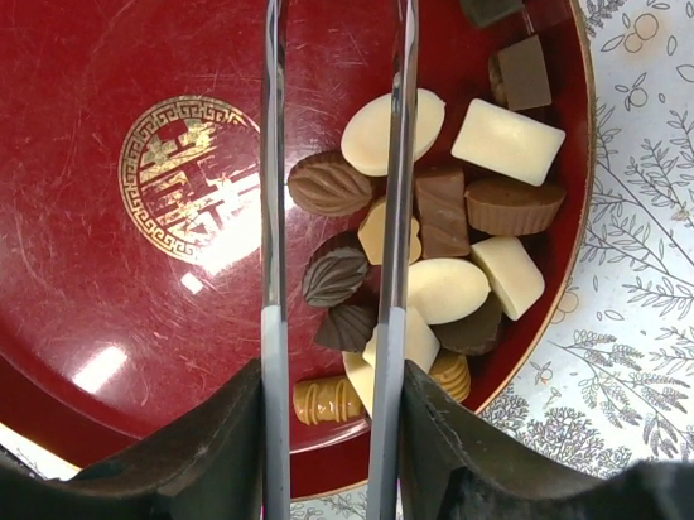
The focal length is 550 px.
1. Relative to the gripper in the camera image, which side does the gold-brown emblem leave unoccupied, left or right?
right
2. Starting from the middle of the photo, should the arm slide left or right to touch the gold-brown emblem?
left
